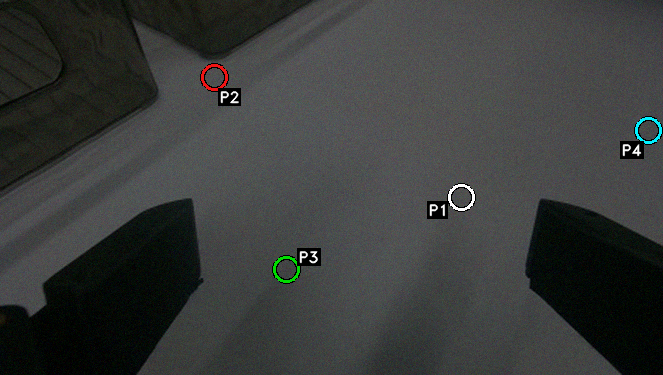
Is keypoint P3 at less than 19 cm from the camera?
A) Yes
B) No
A
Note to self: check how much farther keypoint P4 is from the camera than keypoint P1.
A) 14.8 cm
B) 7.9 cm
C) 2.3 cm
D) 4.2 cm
D
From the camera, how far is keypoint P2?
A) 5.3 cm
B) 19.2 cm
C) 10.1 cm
B
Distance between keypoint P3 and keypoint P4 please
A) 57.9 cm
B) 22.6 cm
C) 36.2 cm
B
